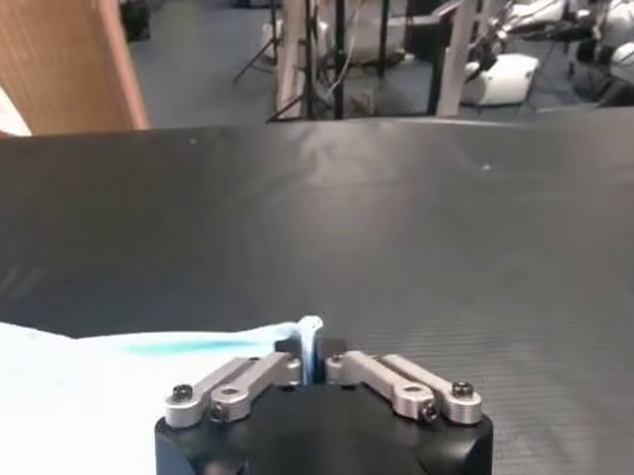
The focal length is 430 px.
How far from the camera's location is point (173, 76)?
10.666ft

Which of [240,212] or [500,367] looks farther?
[240,212]

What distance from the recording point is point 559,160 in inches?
15.30

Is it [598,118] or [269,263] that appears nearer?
[269,263]

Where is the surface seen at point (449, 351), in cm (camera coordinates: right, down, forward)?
(7.0, 6.0, 22.9)

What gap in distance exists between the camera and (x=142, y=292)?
26.4cm

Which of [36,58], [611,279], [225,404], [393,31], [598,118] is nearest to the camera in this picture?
[225,404]

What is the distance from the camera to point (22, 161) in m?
0.408

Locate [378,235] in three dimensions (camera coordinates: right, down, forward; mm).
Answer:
(44, -1, 308)

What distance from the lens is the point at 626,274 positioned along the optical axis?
27.4 cm

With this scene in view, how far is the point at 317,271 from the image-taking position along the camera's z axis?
0.277m

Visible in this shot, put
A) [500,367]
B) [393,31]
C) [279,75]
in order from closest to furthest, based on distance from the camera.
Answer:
[500,367] → [279,75] → [393,31]

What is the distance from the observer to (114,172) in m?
0.387

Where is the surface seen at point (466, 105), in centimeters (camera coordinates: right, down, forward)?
(86.8, -77.1, 255.0)

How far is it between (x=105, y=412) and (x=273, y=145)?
11.21 inches

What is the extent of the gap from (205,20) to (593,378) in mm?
5391

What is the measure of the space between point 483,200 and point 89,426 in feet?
1.011

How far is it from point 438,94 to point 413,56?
4.901ft

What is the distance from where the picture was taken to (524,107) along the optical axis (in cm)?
255.4

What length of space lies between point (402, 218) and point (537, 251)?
0.302ft

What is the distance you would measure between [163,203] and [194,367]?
16.1cm

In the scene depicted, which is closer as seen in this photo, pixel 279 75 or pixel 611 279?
pixel 611 279

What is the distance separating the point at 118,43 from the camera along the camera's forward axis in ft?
4.179
